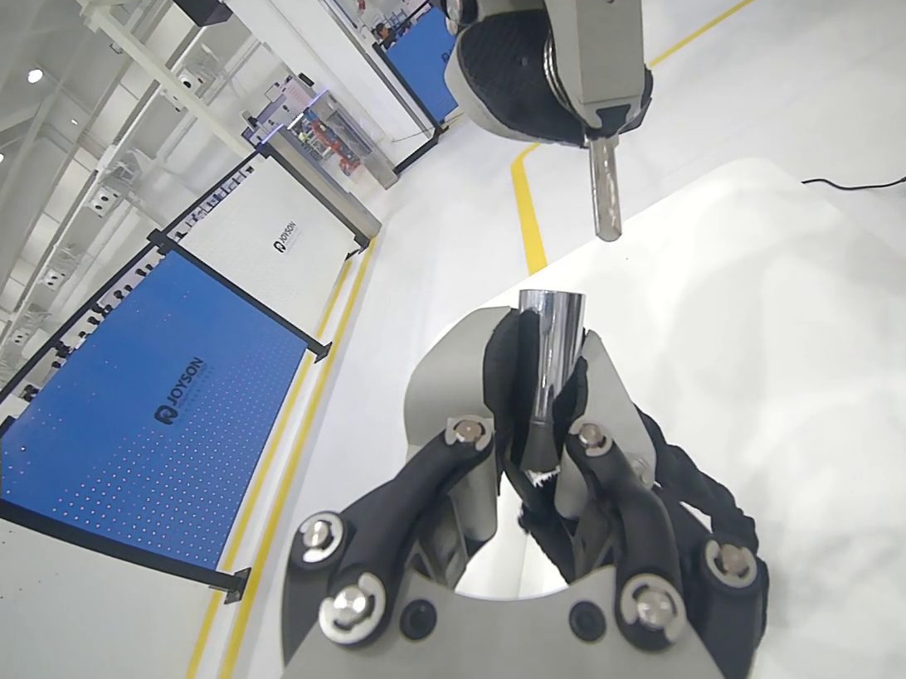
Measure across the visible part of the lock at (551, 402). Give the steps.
Actual span ≈ 4.7 cm
Edge pixels: (551, 290), (551, 470)
Span in pixels = 470 − 290 = 180 px
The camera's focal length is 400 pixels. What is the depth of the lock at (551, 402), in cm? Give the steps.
Distance = focal length × actual span / span in pixels = 400 × 4.7 / 180 = 10.4 cm
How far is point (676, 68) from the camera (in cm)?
229.4
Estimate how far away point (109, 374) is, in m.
1.66
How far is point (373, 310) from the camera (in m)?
2.77
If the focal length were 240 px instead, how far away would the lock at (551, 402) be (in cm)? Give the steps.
Distance = focal length × actual span / span in pixels = 240 × 4.7 / 180 = 6.3 cm
